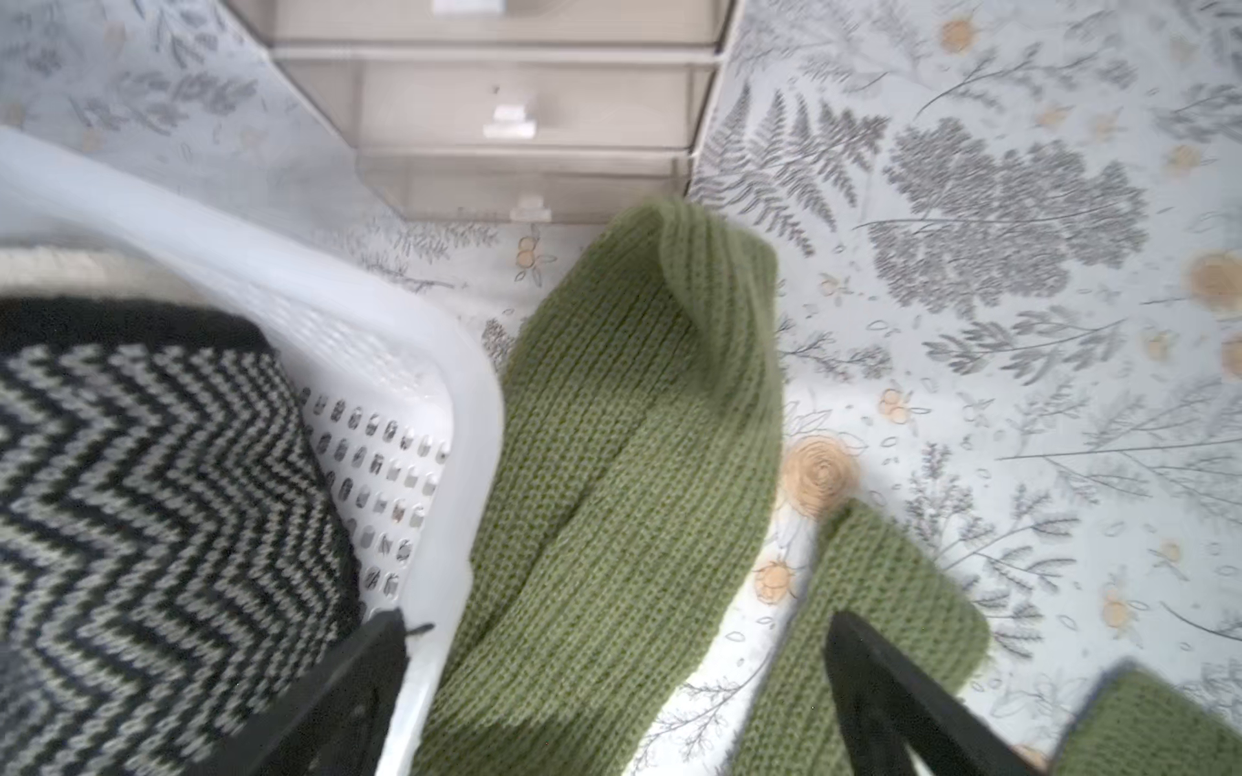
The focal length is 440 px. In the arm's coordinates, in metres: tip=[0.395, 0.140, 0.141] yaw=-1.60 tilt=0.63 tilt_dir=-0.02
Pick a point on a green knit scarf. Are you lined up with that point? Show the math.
Green knit scarf: pixel (623, 526)
Going straight down, the gripper lands at: (618, 540)
Error right in the picture ≈ 0.003 m
Error up in the picture ≈ 0.006 m
Picture right, in the arm's axes = (cos(yaw), sin(yaw)) = (cos(-1.60), sin(-1.60)) = (-0.029, -1.000)
Picture up, in the arm's axes = (-sin(yaw), cos(yaw)) = (1.000, -0.029)
Move = error right × picture right + error up × picture up = 0.003 × (-0.029, -1.000) + 0.006 × (1.000, -0.029) = (0.006, -0.003) m
Target = tip + move = (0.395, 0.140) + (0.006, -0.003) = (0.401, 0.137) m
Length of the move = √(0.006² + (-0.003)²) = 0.007 m
Lined up (within 0.02 m)? 0.007 < 0.02, so yes
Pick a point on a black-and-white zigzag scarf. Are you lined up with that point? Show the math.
Black-and-white zigzag scarf: pixel (178, 575)
Going straight down, the gripper lands at: (618, 540)
Error right in the picture ≈ -0.143 m
Error up in the picture ≈ 0.000 m
Picture right, in the arm's axes = (cos(yaw), sin(yaw)) = (cos(-1.60), sin(-1.60)) = (-0.029, -1.000)
Picture up, in the arm's axes = (-sin(yaw), cos(yaw)) = (1.000, -0.029)
Move = error right × picture right + error up × picture up = -0.143 × (-0.029, -1.000) + 0.000 × (1.000, -0.029) = (0.004, 0.143) m
Target = tip + move = (0.395, 0.140) + (0.004, 0.143) = (0.399, 0.283) m
Length of the move = √(0.004² + 0.143²) = 0.143 m
Lined up (within 0.02 m)? 0.143 ≥ 0.02, so no
